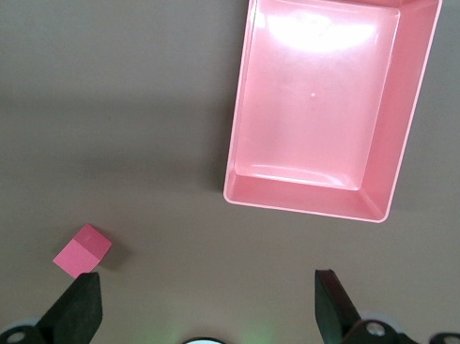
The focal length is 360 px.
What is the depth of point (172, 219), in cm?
65.3
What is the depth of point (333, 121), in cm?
59.6
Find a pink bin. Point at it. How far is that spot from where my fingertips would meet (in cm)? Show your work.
Where the fingertips would meet: at (208, 276), depth: about 16.4 cm
Pink bin: at (337, 48), depth: about 56.7 cm
Ahead = object depth - fingertip depth = 56.7 - 16.4 = 40.3 cm
Right of the fingertips: about 17.5 cm
Down from the fingertips: about -21.0 cm
Straight-line distance = sqrt(ahead^2 + right^2 + down^2) = sqrt(40.3^2 + 17.5^2 + (-21.0)^2) = 48.7 cm
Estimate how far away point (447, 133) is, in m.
0.593
